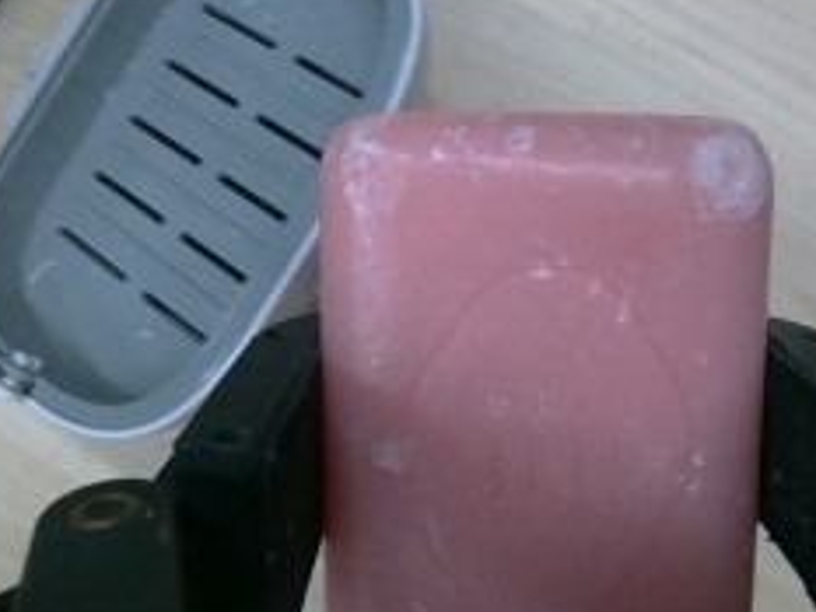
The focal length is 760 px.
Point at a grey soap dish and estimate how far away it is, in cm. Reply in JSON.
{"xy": [99, 225], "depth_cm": 18.6}
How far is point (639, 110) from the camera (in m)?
0.210
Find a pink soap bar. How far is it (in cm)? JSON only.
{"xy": [544, 243], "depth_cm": 8.0}
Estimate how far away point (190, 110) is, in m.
0.186
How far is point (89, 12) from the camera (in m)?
0.183
